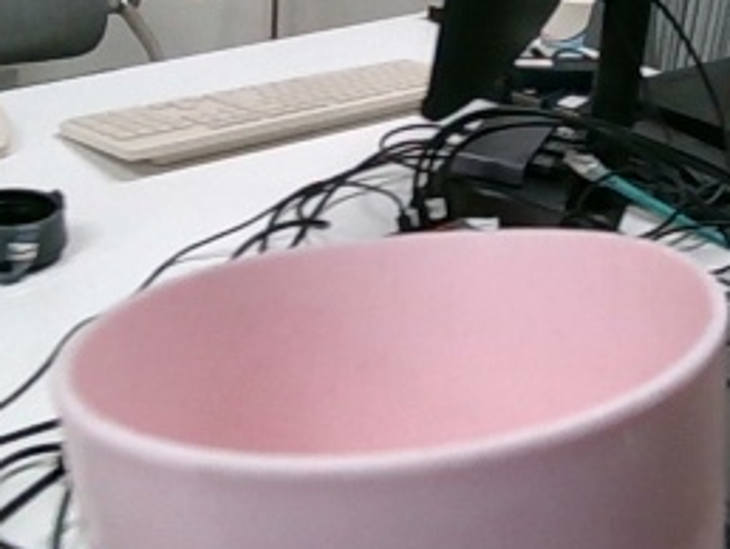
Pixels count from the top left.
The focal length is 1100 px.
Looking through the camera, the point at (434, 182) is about 91 centimeters away.
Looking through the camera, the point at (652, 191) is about 91 centimeters away.
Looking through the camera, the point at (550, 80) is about 115 centimeters away.
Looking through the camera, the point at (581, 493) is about 9 centimeters away.
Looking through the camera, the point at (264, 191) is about 97 centimeters away.
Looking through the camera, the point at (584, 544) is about 9 centimeters away.
